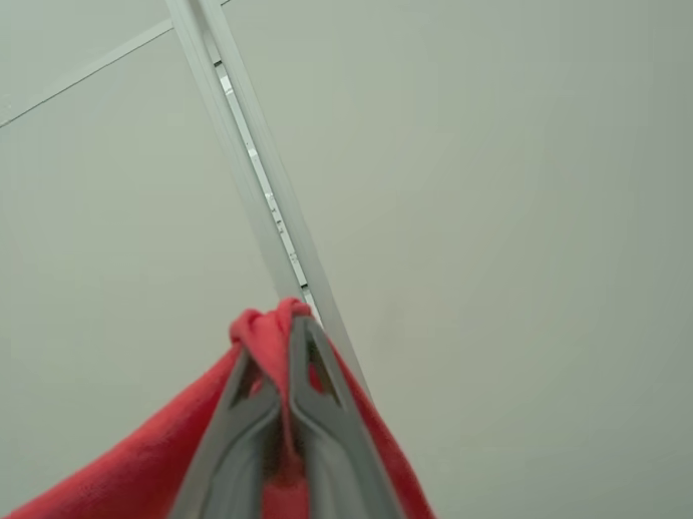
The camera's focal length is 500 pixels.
What depth would a depth sensor at the camera report for the spot at pixel <82, 88> in mm? A rough figure will do. Just the number.
=> 736
What depth would a depth sensor at the camera report for the spot at pixel <343, 227> in mm? A rough figure will do. Just the number.
=> 759
What depth would a depth sensor at the camera report for the spot at pixel <542, 399> in mm? A rough figure will do. Just the number.
=> 731
What depth would a depth sensor at the camera report for the spot at pixel <627, 304> in mm? A rough figure will do. Just the number.
=> 726
What depth would a depth sensor at the camera report for the spot at pixel <404, 400> in mm? A rough figure will do. Just the number.
=> 752
